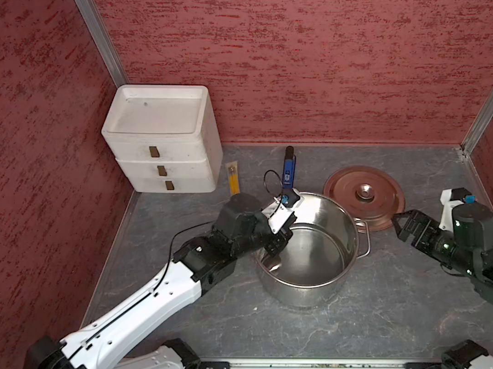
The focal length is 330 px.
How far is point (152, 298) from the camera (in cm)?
47.5
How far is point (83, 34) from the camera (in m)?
0.887
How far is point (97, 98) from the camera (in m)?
0.947
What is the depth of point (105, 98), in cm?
97.7
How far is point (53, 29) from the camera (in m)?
0.767
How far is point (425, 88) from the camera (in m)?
1.084
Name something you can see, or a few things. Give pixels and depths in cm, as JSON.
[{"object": "stainless steel pot lid", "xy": [373, 195], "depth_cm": 106.9}, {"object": "white three-drawer box", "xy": [162, 138], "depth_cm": 91.4}, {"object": "blue black stapler", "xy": [290, 158], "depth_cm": 113.6}]
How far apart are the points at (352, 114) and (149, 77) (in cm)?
67.9
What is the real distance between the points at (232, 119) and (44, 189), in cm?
60.4
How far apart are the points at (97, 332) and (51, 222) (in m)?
0.460
